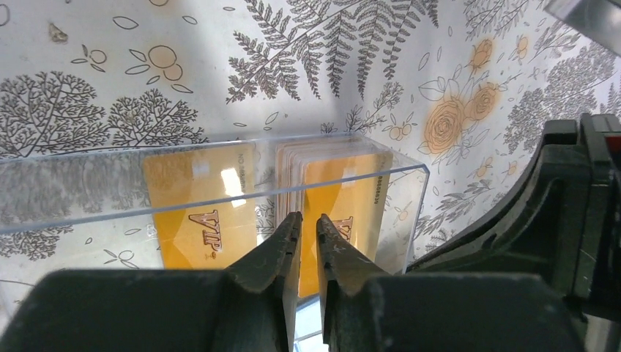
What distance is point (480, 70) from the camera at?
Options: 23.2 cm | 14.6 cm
23.2 cm
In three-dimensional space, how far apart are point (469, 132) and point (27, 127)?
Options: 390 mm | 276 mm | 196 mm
276 mm
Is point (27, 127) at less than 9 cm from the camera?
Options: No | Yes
No
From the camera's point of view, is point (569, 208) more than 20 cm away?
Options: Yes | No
No
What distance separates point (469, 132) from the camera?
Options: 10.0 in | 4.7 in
10.0 in
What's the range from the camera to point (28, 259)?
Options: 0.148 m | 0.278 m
0.148 m
